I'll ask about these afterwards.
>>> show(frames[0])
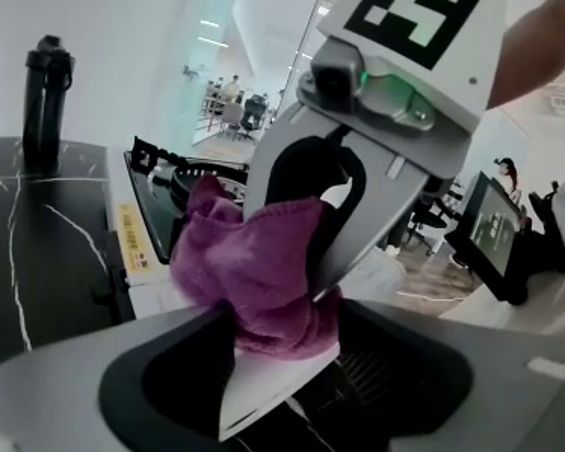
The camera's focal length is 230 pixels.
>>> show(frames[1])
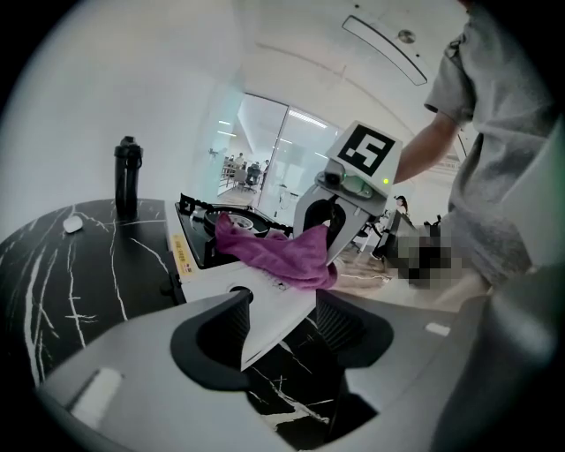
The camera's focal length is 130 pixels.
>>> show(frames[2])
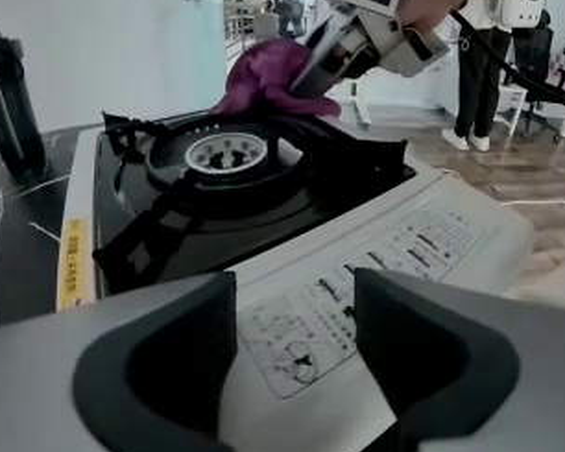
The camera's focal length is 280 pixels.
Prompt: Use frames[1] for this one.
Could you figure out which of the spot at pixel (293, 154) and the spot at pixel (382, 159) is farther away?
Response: The spot at pixel (293, 154).

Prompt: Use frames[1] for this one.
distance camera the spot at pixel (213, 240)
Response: 151 millimetres.

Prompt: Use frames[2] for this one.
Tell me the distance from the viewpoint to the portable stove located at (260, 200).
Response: 181 millimetres.

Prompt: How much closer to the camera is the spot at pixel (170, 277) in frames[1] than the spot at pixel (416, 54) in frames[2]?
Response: 121 millimetres.

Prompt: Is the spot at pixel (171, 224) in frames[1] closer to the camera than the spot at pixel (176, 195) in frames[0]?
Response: Yes.

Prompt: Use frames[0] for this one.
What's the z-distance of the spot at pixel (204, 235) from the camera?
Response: 111 millimetres.

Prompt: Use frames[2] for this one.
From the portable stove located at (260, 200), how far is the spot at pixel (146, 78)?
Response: 1562 millimetres.

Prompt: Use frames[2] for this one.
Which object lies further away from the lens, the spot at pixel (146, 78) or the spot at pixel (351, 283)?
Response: The spot at pixel (146, 78).

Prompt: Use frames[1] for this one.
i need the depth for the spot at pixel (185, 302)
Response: 88 millimetres.

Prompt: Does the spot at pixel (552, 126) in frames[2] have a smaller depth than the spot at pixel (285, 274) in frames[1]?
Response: No.

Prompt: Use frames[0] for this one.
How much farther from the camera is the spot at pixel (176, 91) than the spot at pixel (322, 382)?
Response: 1395 millimetres.

